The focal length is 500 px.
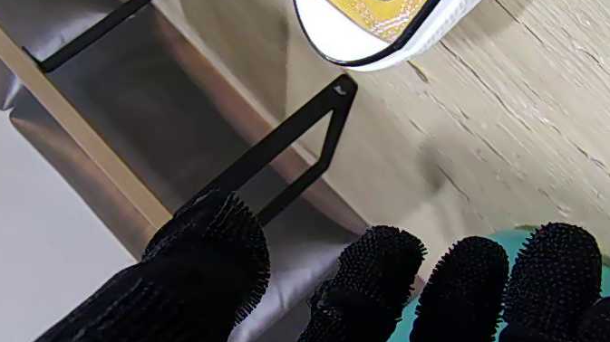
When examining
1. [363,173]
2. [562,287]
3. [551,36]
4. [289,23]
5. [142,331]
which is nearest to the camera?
[142,331]

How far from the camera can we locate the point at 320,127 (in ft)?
1.495

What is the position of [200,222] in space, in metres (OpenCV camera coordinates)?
(-0.018, 0.009, 0.089)

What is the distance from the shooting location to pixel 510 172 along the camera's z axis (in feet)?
0.876

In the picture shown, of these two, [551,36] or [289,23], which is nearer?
[551,36]

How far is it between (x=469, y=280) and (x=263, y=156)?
0.760 feet

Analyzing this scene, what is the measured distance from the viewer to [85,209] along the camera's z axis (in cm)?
56.4

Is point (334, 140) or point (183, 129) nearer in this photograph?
point (334, 140)

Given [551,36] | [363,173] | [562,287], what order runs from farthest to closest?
[363,173]
[551,36]
[562,287]

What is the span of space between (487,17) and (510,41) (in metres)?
0.014

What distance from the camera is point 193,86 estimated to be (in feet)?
2.029

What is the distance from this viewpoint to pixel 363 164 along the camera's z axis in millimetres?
440

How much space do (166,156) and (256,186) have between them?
0.358 ft

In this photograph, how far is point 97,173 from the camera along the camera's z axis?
575mm

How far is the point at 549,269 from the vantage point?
0.338 feet

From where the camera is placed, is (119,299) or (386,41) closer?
(119,299)

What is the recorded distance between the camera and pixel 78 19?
646mm

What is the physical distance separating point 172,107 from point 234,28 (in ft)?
0.564

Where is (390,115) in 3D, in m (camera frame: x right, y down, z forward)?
(0.058, -0.037, 0.340)

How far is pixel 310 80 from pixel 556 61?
242 mm

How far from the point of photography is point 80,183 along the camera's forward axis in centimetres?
57.3

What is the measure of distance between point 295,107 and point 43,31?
1.153 feet

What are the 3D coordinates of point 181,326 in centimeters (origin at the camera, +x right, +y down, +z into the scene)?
(-1.8, 2.3, 7.3)
